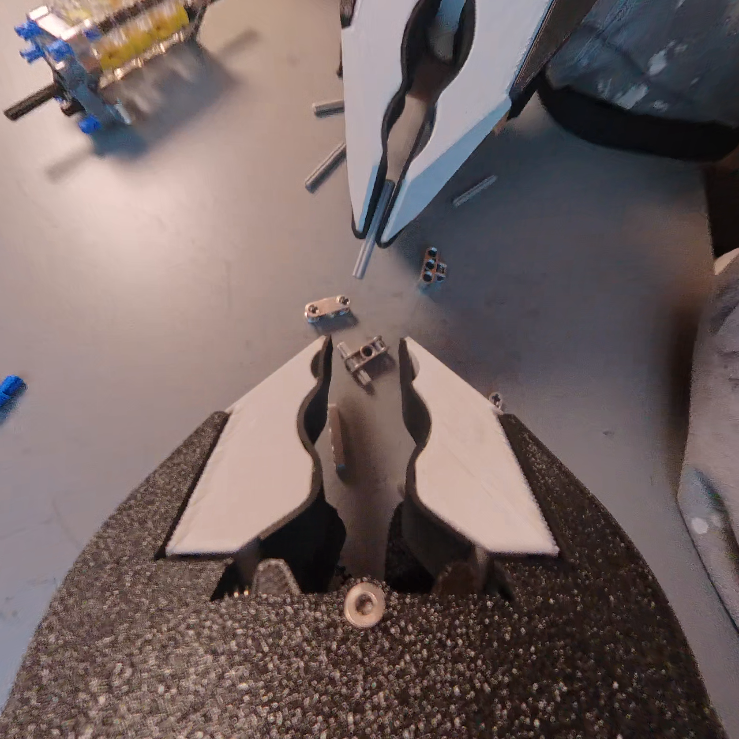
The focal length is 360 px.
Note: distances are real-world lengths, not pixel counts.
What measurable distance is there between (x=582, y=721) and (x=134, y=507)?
0.079 metres

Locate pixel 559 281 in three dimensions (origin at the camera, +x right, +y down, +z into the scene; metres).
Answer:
(0.117, -0.054, 0.221)

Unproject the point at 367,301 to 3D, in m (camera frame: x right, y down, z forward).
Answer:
(-0.001, -0.035, 0.189)

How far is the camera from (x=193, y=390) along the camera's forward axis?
0.157m

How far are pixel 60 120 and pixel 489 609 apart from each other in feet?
0.882

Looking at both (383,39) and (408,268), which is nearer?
(383,39)

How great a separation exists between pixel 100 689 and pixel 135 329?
0.148 meters

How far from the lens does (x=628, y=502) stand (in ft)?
0.609

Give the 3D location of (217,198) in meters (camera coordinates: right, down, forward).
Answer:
(-0.079, -0.089, 0.188)

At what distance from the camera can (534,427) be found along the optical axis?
188 millimetres

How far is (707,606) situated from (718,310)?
0.506ft

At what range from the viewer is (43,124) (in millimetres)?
179

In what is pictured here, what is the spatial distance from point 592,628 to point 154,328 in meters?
0.180

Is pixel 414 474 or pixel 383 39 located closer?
pixel 414 474

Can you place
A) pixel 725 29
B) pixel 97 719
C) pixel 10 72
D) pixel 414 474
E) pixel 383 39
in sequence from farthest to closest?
pixel 725 29 → pixel 10 72 → pixel 383 39 → pixel 414 474 → pixel 97 719

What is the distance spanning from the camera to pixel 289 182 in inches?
7.92

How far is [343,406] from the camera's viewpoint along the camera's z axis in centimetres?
17.0

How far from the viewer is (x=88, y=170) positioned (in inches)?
6.98

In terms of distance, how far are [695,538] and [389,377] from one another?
7.17 inches

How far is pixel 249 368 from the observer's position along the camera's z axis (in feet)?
0.543

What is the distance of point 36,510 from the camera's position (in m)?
0.132

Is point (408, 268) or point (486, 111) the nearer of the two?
point (486, 111)

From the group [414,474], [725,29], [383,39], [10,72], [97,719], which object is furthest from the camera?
[725,29]
